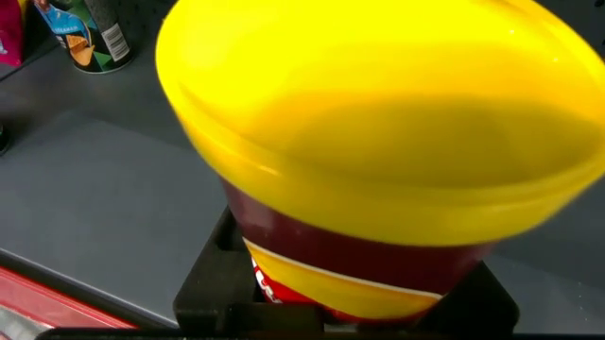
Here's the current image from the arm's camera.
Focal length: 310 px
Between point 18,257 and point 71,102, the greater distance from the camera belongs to point 71,102.
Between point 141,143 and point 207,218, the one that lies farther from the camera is point 141,143.
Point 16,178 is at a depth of 26.3 centimetres.
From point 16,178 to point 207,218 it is 17.1 centimetres.
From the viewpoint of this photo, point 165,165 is 28.3 centimetres away.
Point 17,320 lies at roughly 22.3 centimetres from the camera.
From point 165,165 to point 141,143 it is 4.0 centimetres.
